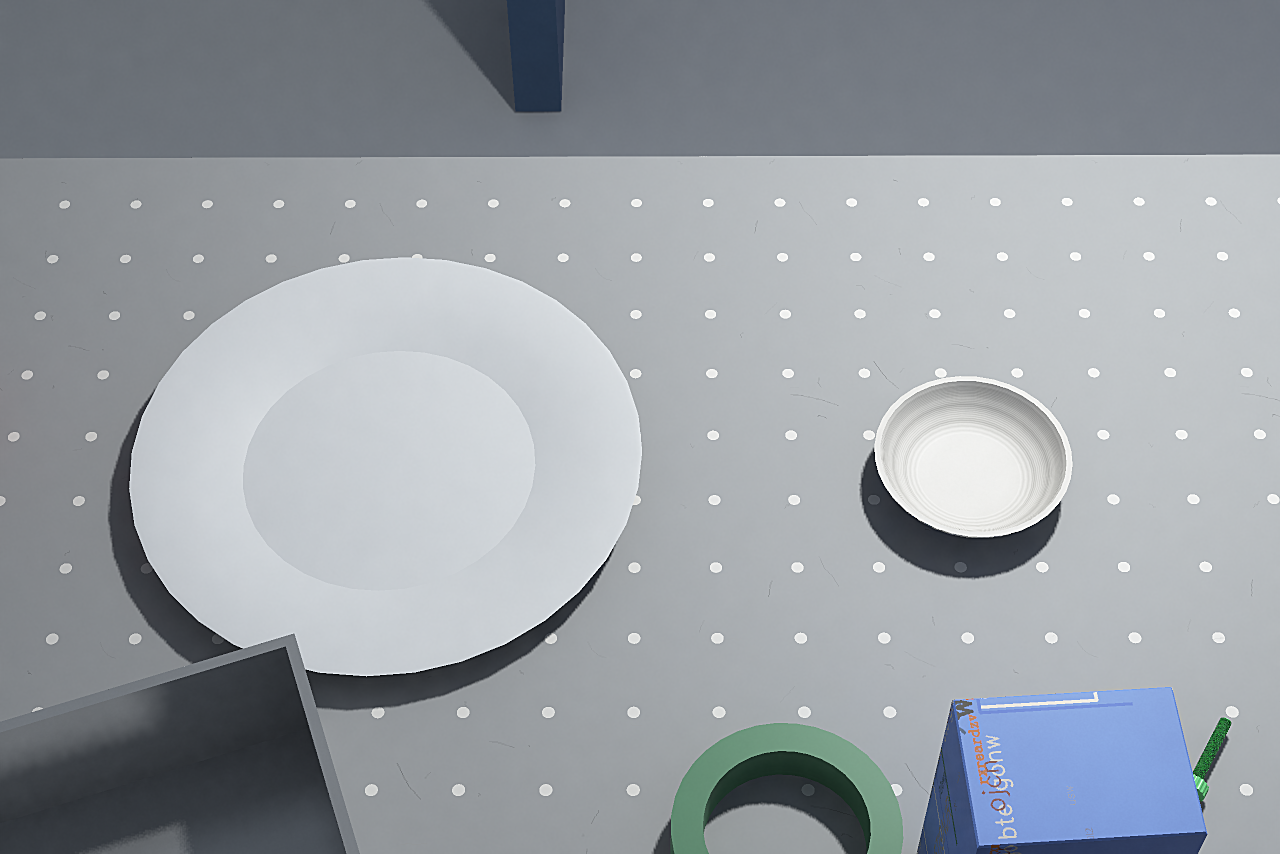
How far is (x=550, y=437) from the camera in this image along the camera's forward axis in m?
1.103

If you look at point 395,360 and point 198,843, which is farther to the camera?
point 395,360

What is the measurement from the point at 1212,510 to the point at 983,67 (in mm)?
1421

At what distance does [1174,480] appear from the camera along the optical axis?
109.2 centimetres

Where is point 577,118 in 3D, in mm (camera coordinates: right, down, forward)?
(-71, -349, 2380)

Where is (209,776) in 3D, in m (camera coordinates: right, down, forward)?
(-0.203, 0.165, 0.993)

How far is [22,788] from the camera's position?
96.3cm

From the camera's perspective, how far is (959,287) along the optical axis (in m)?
1.169

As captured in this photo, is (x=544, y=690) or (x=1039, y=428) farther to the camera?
(x=1039, y=428)

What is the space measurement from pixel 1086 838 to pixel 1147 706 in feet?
0.216

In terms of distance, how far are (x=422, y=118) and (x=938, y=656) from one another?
148.0cm

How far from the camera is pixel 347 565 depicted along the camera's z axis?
1.061 m

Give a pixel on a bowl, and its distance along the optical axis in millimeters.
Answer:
[973,456], 1097 millimeters

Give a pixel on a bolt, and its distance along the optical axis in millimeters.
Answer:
[1209, 756], 988 millimeters

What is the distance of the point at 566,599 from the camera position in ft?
3.389

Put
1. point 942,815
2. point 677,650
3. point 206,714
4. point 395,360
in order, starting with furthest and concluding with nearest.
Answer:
point 395,360 → point 677,650 → point 206,714 → point 942,815

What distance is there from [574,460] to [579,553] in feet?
0.197

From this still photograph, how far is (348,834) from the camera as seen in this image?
891mm

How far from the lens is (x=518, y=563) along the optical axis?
1.054 metres
